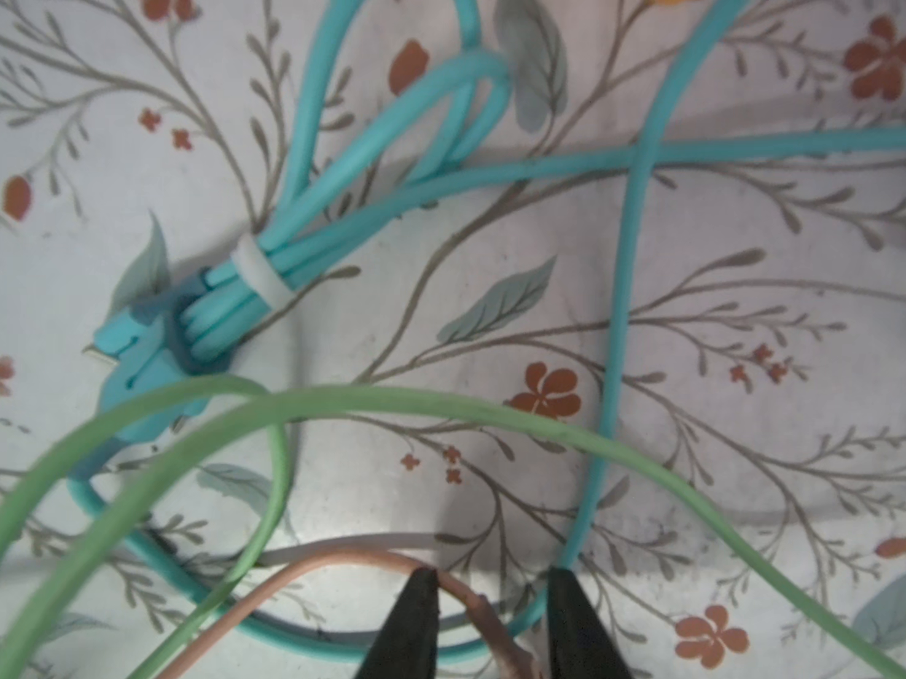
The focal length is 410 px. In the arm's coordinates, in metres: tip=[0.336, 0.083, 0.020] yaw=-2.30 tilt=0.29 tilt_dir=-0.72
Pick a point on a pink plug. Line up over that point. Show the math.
Pink plug: at (511, 656)
Going straight down, the gripper lands at: (495, 566)
Gap right in the image ~ 0.004 m
Gap up in the image ~ -0.013 m
Image right, in the arm's axes = (cos(yaw), sin(yaw)) = (cos(-2.30), sin(-2.30)) = (-0.666, -0.746)
Image up, in the arm's axes = (-sin(yaw), cos(yaw)) = (0.746, -0.666)
Move = gap right * image right + gap up * image up = 0.004 * (-0.666, -0.746) + (-0.013) * (0.746, -0.666) = (-0.012, 0.006) m
New position = tip + move = (0.336, 0.083) + (-0.012, 0.006) = (0.324, 0.089) m
Length of the move = sqrt((-0.012)**2 + 0.006**2) = 0.013 m
Lined up before the move (within 0.02 m)? 0.013 < 0.02, so yes
